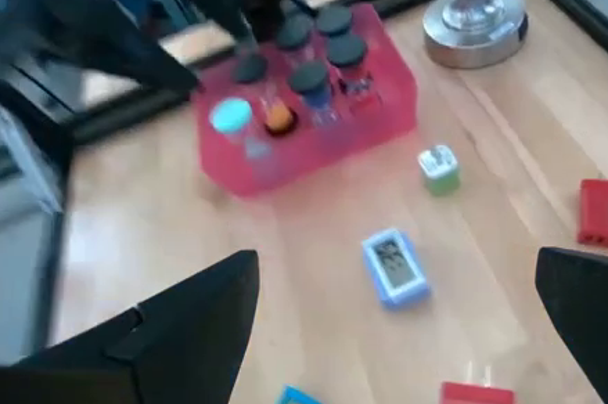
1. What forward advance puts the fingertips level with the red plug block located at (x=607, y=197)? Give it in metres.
0.273 metres
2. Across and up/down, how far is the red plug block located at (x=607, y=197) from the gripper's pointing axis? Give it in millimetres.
205 millimetres right, 86 millimetres down
